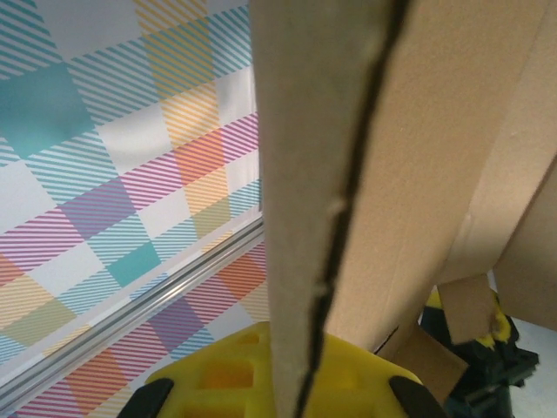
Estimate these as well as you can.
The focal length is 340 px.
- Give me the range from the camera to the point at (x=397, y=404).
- 2.2 inches
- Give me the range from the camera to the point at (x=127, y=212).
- 21.5 inches
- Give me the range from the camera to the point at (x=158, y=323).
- 28.4 inches
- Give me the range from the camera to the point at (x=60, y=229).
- 19.0 inches
